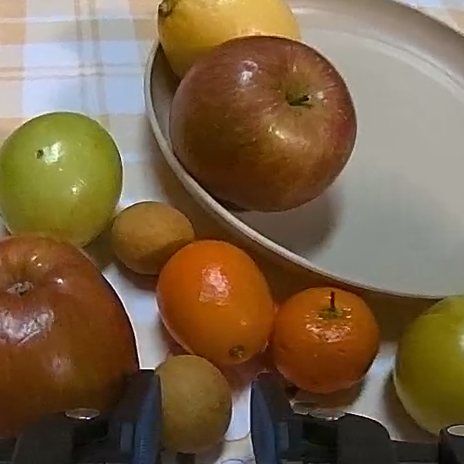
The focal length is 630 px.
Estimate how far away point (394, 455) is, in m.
0.089
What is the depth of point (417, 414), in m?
0.184
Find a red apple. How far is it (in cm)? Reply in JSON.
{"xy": [34, 337], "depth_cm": 14.6}
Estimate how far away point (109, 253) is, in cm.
22.7
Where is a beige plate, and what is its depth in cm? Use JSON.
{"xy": [451, 196], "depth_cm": 26.6}
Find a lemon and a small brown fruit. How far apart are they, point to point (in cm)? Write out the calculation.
Lemon: pixel (212, 9), depth ~ 23.6 cm
Small brown fruit: pixel (146, 234), depth ~ 20.7 cm
Gap across the image ~ 9.1 cm
Depth gap = 23.6 - 20.7 = 2.9 cm
Straight-line distance = sqrt(gap across the image**2 + depth gap**2) = sqrt(9.1**2 + 2.9**2) = 9.6 cm
